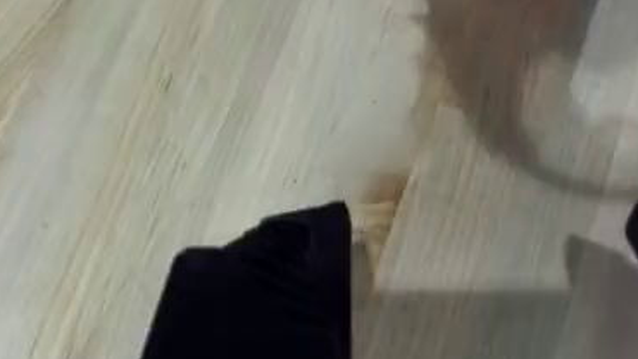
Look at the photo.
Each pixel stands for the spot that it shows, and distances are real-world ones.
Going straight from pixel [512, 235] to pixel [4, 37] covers 0.315m.
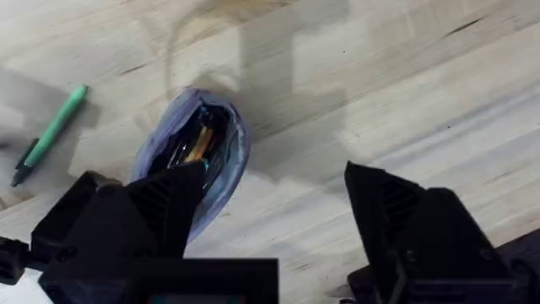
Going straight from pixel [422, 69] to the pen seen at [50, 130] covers 0.453m.
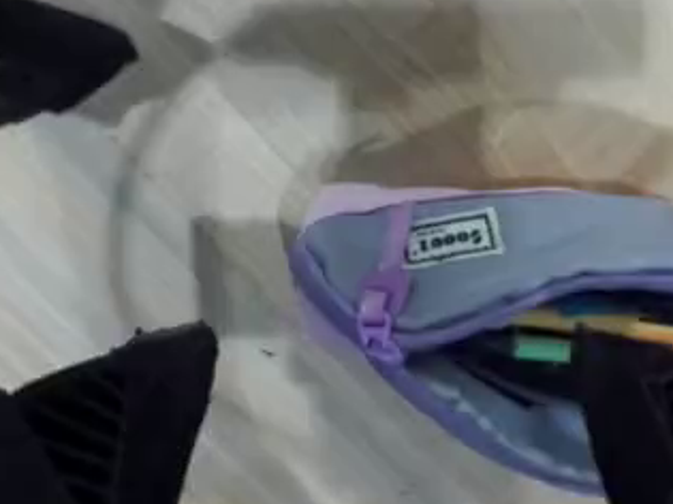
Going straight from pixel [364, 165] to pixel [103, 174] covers 0.112m.
